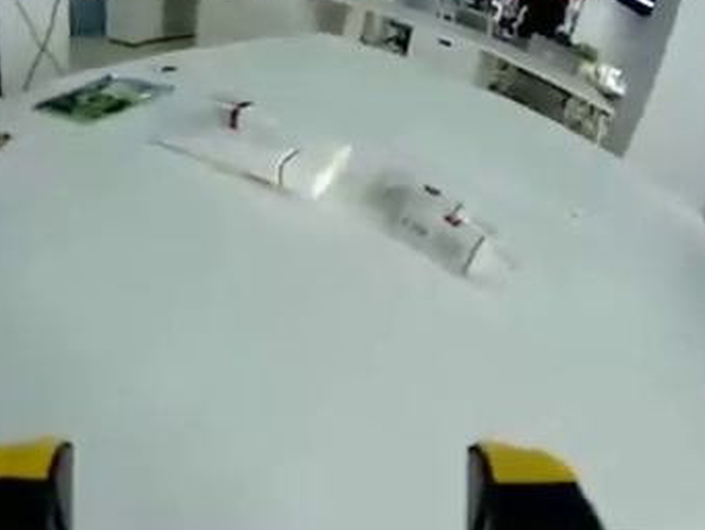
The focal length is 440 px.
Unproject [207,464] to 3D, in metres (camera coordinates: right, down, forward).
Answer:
(-0.065, 0.096, 0.182)

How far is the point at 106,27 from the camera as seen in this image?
3.054 meters

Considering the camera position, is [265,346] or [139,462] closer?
[139,462]

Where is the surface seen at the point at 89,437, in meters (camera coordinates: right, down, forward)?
(-0.122, 0.086, 0.169)

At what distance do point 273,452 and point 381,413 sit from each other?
0.067 m

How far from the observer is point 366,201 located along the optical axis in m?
0.440

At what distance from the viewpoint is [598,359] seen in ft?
1.094

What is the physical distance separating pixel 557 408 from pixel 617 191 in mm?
764

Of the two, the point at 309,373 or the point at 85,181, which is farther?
the point at 85,181

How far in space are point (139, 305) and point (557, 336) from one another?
1.078 feet

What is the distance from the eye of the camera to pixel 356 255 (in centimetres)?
35.7

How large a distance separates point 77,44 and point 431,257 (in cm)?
412.7

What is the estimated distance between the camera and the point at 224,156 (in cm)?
44.8

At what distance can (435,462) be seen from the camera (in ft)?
0.717

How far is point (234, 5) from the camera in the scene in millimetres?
2686

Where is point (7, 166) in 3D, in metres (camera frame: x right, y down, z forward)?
(-0.347, -0.102, 0.331)

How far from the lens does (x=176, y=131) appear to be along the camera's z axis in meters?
0.478

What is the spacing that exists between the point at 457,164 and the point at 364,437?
1.605 ft

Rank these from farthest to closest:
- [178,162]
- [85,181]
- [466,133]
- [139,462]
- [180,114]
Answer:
[466,133] > [180,114] > [178,162] > [85,181] > [139,462]

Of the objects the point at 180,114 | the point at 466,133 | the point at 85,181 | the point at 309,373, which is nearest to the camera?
the point at 309,373

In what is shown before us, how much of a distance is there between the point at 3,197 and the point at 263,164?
27.1 centimetres

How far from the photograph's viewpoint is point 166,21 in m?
3.172

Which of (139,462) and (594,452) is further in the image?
(594,452)
